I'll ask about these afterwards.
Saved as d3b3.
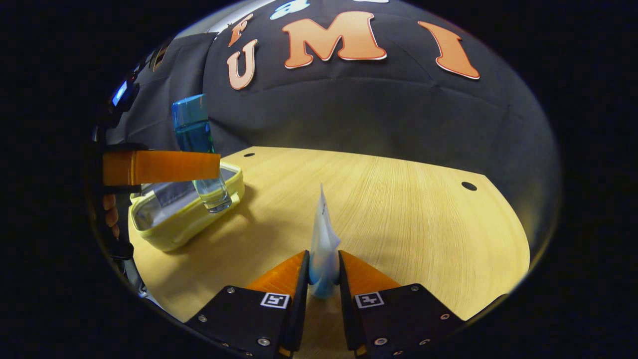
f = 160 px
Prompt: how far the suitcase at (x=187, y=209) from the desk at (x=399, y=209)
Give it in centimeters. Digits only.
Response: 38.4

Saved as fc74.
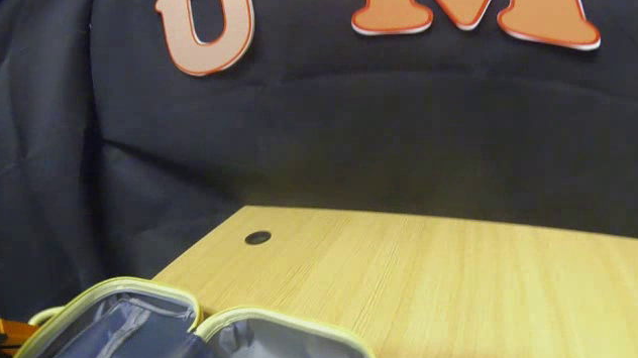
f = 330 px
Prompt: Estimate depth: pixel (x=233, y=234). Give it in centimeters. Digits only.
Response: 64.9

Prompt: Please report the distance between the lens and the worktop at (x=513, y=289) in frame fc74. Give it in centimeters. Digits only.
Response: 37.2

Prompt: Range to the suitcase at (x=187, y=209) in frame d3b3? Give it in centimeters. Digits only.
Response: 18.9

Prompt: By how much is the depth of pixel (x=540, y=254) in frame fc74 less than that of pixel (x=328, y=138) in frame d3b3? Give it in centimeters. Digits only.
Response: 13.3

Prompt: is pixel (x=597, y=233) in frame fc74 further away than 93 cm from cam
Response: no

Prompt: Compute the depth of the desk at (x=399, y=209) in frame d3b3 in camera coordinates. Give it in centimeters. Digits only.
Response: 28.6

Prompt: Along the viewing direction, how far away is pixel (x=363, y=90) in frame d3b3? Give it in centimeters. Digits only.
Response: 40.3

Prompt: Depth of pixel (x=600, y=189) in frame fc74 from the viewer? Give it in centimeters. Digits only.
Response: 39.1

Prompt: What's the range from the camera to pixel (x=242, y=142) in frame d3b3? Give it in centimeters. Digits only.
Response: 74.8

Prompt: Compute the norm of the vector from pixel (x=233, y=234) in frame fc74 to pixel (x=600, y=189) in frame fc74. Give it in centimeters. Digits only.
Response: 70.5

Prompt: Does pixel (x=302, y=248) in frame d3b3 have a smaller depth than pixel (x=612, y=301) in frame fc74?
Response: yes

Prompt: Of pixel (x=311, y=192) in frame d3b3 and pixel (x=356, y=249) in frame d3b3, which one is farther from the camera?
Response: pixel (x=311, y=192) in frame d3b3

